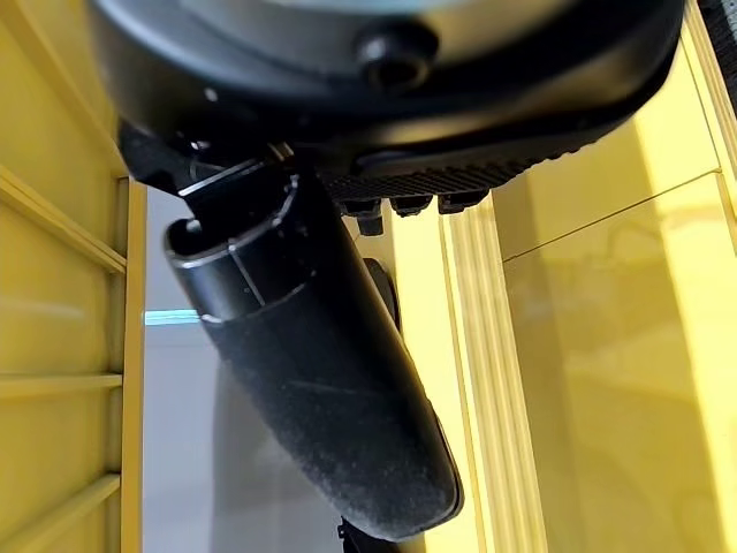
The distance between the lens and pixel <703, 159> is 40 cm.
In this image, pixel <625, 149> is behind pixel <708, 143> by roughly 8 cm.
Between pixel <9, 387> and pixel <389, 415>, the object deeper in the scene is pixel <9, 387>.
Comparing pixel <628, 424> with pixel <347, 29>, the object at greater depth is pixel <628, 424>.
